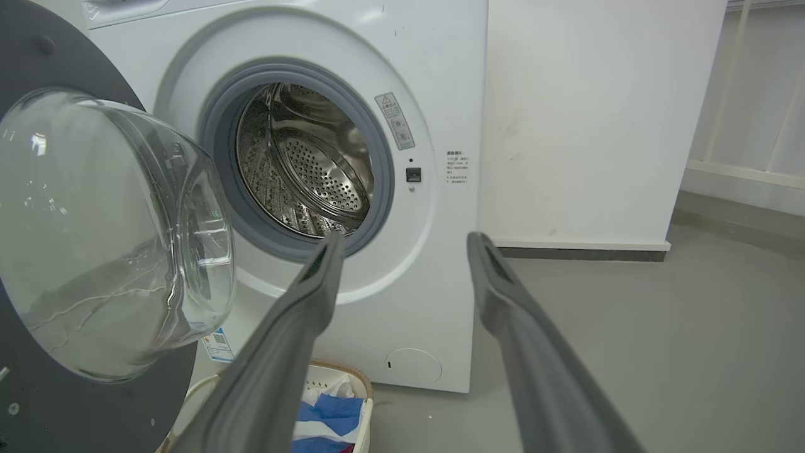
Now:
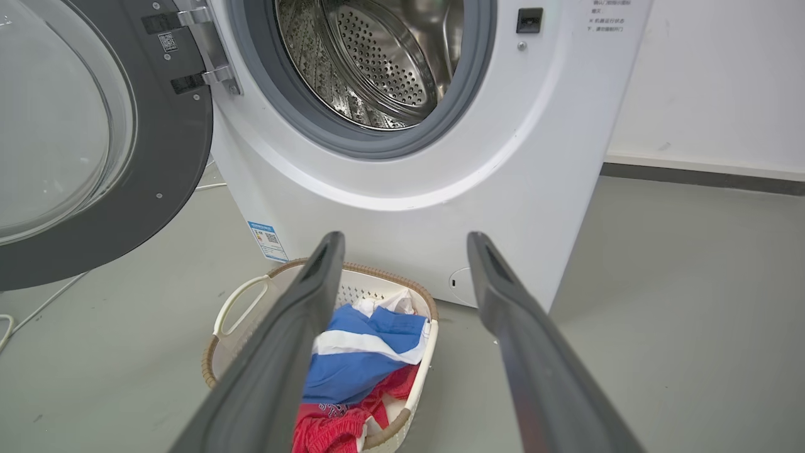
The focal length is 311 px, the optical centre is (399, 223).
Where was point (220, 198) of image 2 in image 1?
hidden
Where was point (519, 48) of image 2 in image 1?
[410, 190]
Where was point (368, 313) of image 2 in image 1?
[313, 402]
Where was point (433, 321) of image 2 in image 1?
[369, 399]
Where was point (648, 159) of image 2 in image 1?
[543, 242]
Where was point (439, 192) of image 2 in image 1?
[368, 287]
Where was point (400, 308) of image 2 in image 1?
[341, 393]
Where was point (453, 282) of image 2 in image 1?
[388, 364]
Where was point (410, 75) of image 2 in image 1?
[346, 188]
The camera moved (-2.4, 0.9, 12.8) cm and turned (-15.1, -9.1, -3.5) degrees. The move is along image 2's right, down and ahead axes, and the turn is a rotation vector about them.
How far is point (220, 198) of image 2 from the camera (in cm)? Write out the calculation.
Match in image 1: hidden, so can't triangulate
Depth ~ 104.6 cm
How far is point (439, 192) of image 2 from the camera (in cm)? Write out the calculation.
Match in image 1: (368, 287)
Lens distortion: small
With the camera's turn undone = (368, 287) rotated by (15.1, 9.1, 3.5) degrees = (417, 203)
Parallax in x = 417 - 439 = -22 px
Pixels from centre = 417 - 399 = 18 px
Depth = (focal length * move right - pixels from centre * move ahead) / parallax = (311 * (-2.4) - 18 * 12.8) / (-22) = (-746.4 - 230.4) / (-22) = -976.8 / (-22) = 44.4 cm
